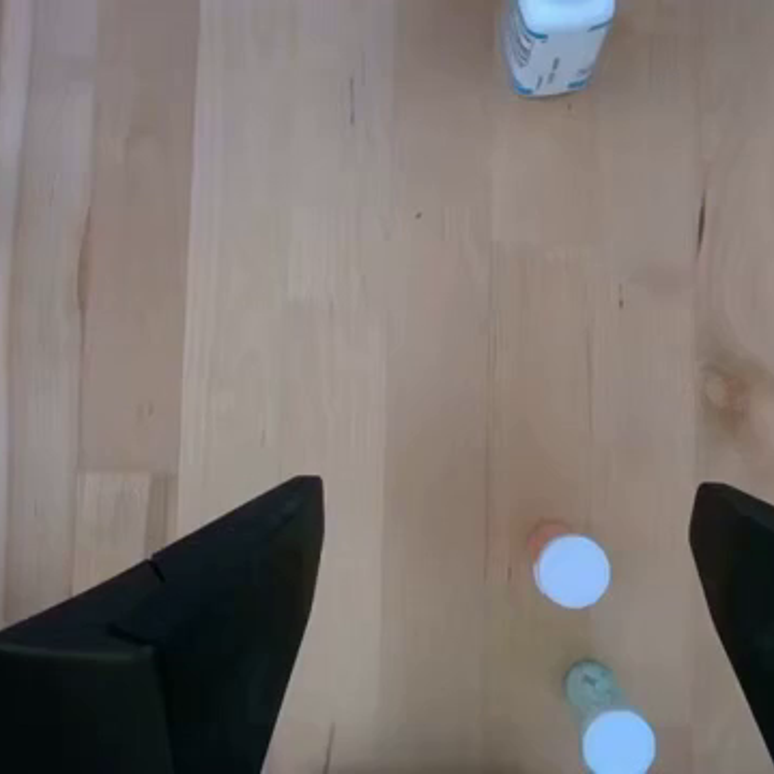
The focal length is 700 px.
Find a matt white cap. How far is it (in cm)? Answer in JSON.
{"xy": [572, 570], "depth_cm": 25.3}
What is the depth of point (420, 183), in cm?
32.5
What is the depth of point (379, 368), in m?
0.321
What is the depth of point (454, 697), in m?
0.313
